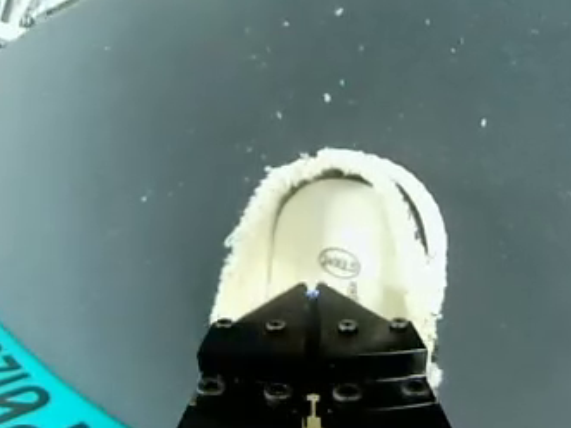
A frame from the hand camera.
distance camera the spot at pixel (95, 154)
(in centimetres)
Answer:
24 cm.
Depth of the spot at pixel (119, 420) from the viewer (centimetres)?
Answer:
27 cm.
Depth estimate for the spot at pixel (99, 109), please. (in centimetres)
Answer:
23 cm.
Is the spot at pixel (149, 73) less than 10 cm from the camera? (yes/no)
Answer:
No.
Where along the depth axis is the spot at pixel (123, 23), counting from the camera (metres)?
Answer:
0.22 m.
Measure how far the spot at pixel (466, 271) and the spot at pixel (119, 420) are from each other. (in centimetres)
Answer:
31 cm.
